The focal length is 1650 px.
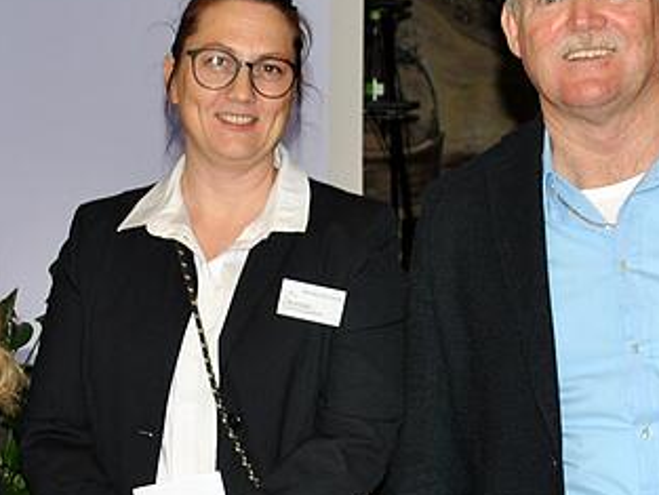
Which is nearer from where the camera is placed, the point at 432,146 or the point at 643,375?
the point at 643,375

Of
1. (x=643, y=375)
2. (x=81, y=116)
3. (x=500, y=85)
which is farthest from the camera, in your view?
(x=500, y=85)

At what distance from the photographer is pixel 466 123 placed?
10.4 m

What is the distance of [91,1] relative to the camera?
4296 mm

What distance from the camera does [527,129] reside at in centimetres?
216

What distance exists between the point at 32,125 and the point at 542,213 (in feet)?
8.47

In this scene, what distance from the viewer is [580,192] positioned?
6.61 feet

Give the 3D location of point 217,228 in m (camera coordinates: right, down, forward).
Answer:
(-0.16, -0.03, 2.30)

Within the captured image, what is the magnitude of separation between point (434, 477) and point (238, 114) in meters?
0.55

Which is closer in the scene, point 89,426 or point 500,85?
point 89,426

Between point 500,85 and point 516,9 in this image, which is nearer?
point 516,9

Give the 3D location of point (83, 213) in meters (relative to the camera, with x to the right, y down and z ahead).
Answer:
(-0.36, -0.05, 2.39)

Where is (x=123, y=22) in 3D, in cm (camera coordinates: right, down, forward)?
(-53, -58, 429)

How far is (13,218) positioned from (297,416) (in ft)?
7.82

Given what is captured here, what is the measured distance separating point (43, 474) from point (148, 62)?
2.21 m

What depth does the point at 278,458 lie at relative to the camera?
7.13 feet

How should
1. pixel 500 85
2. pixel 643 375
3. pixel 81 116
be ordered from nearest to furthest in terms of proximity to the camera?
pixel 643 375
pixel 81 116
pixel 500 85

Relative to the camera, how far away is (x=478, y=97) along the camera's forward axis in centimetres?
1047

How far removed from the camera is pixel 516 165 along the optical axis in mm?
2086

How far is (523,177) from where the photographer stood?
81.3 inches

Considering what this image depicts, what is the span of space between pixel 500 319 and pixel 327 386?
30 centimetres

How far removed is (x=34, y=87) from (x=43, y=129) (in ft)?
0.37

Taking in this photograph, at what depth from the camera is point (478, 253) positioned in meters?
2.05
